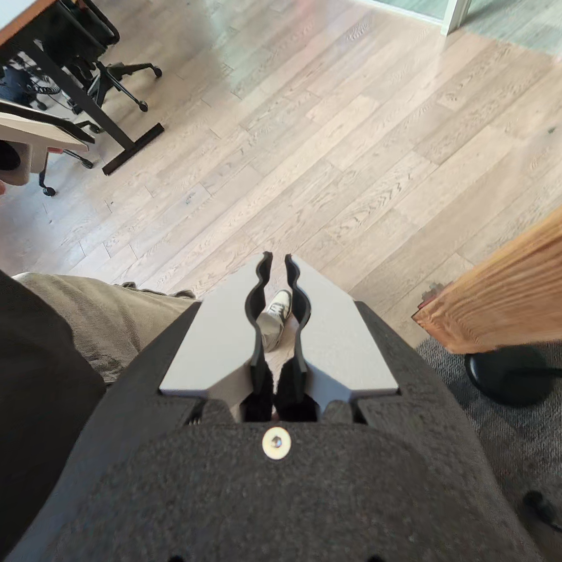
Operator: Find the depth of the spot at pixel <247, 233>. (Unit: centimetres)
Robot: 130.5 centimetres
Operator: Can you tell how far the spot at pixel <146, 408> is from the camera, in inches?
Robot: 2.4 inches
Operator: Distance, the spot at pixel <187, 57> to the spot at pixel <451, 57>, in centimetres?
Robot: 199.5 centimetres
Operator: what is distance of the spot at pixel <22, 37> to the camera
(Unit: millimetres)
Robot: 1133 millimetres
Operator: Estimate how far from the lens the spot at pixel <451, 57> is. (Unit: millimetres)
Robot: 1308 millimetres
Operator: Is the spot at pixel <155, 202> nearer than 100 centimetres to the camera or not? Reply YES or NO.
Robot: NO
